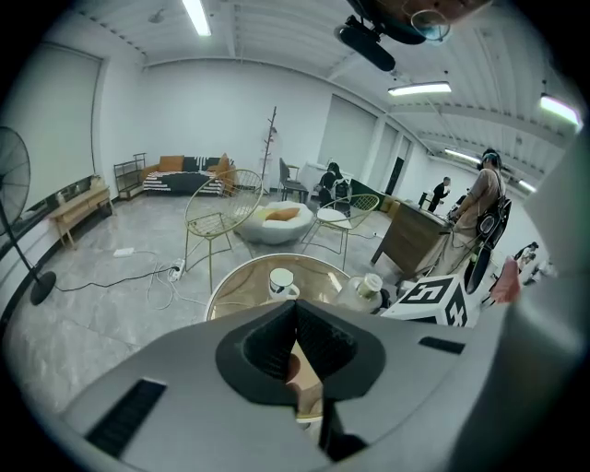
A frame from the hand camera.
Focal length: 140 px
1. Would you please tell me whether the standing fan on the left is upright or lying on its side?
The fan is standing upright.
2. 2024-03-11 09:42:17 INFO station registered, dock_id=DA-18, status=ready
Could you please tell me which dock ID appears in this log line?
The dock ID is DA-18.
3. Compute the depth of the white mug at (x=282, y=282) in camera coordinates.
0.40 m
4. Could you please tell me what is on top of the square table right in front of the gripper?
The table is actually round; a cup, a bottle-like container and a patterned box are there.
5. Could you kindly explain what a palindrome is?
A palindrome is a word or phrase that reads the same forwards and backwards, such as "level".
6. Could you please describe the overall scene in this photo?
A gripper is in the foreground of a bright, white-walled room with a grey floor, facing a small round table with a few items on it. Beyond it are wire-framed chairs, a sofa with cushions, a wooden bench and a standing fan. A few people are also in the room, mostly towards the right.
